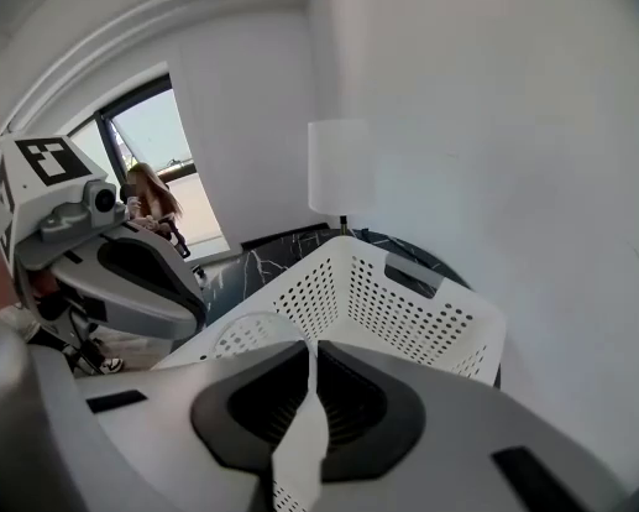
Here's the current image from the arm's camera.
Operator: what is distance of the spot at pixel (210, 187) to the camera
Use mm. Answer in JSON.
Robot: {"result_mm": 1437}
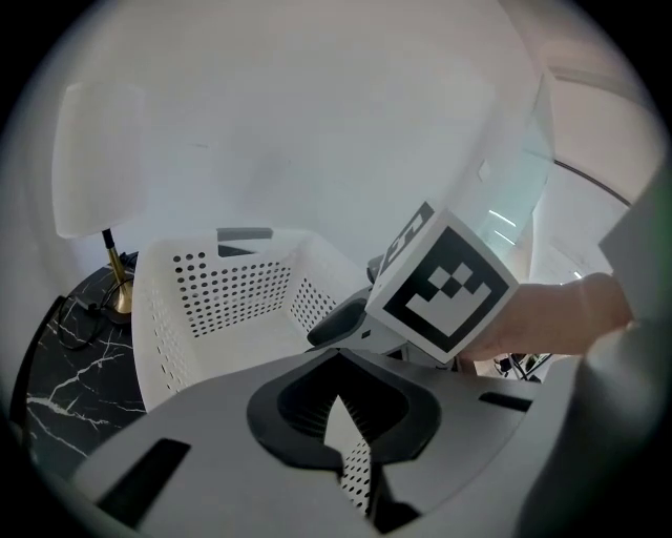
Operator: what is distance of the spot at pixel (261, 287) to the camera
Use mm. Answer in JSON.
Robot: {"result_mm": 273}
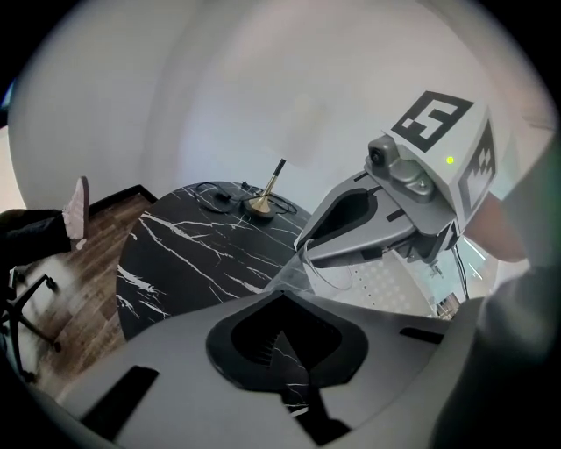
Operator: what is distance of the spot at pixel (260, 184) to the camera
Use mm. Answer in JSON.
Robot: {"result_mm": 731}
